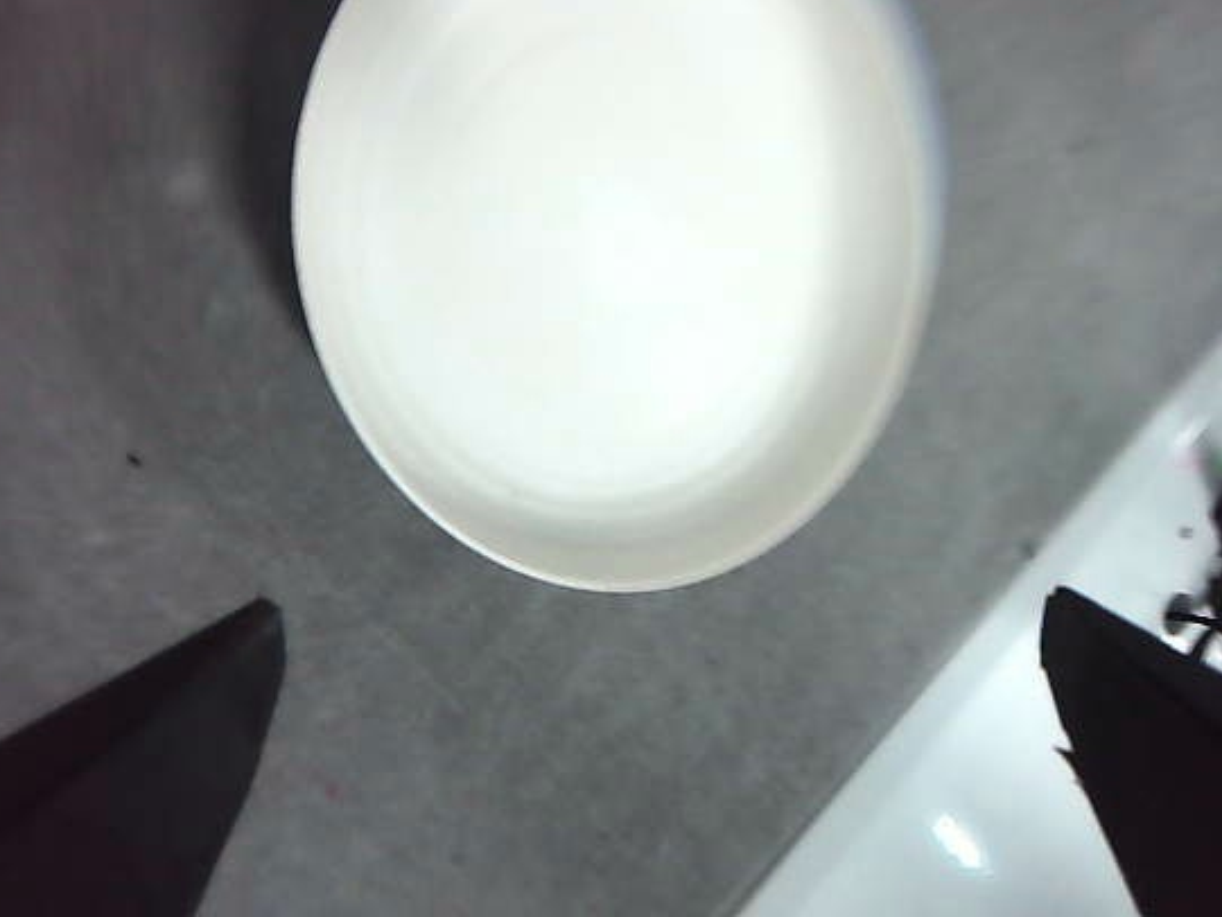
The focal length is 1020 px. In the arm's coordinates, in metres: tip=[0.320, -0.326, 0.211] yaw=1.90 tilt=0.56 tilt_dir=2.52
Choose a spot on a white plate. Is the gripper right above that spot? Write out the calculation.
White plate: at (615, 208)
Spot straight below the gripper: (393, 468)
Gap right in the image ≈ 0.071 m
Gap up in the image ≈ 0.072 m
Image right, in the arm's axes = (cos(yaw), sin(yaw)) = (cos(1.90), sin(1.90)) = (-0.323, 0.946)
Image up, in the arm's axes = (-sin(yaw), cos(yaw)) = (-0.946, -0.323)
Move = gap right * image right + gap up * image up = 0.071 * (-0.323, 0.946) + 0.072 * (-0.946, -0.323) = (-0.091, 0.044) m
New position = tip + move = (0.320, -0.326) + (-0.091, 0.044) = (0.229, -0.282) m
Length of the move = sqrt((-0.091)^2 + 0.044^2) = 0.101 m
Lined up (within 0.02 m)? 0.101 >= 0.02, so no
